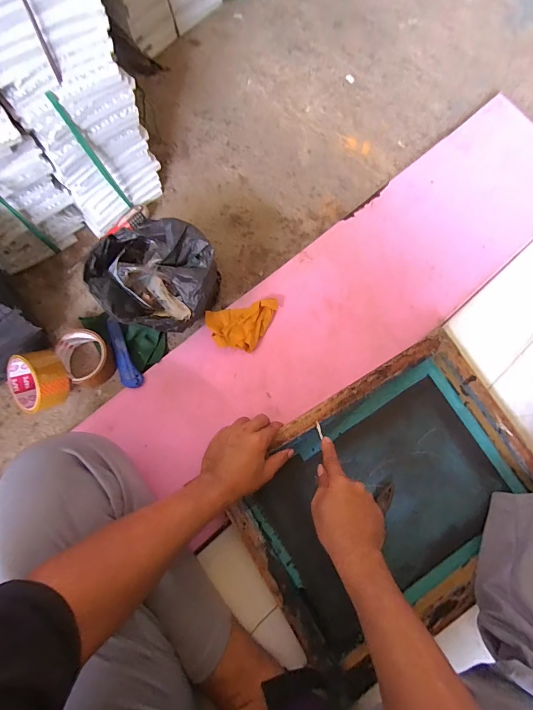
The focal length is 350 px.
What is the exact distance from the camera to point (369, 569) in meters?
0.394

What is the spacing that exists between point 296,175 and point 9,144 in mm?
476

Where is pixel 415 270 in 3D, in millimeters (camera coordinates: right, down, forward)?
(276, -157, 656)

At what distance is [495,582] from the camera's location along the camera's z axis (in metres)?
0.465

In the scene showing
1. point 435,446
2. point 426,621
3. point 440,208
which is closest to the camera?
point 426,621

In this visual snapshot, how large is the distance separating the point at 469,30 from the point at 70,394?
3.696ft

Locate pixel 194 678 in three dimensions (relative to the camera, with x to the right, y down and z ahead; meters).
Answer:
(-0.088, 0.395, 0.431)

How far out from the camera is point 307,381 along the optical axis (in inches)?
23.70

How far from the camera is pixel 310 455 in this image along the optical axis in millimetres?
573

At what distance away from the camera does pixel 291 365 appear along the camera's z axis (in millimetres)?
608

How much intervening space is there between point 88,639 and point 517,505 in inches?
22.23

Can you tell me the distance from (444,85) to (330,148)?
0.302 m

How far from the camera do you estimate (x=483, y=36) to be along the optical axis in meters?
0.787

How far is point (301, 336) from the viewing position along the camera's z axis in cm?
62.3

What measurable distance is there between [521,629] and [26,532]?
22.32 inches

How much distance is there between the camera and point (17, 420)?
1.891 ft

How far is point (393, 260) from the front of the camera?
0.660m

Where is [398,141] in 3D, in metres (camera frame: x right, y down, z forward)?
(0.275, -0.445, 0.736)

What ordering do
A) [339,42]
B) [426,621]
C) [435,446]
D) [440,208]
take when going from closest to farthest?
[426,621], [435,446], [440,208], [339,42]

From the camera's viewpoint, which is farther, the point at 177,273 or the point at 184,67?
the point at 184,67

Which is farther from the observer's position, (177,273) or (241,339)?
(241,339)

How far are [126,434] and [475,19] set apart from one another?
3.750 feet
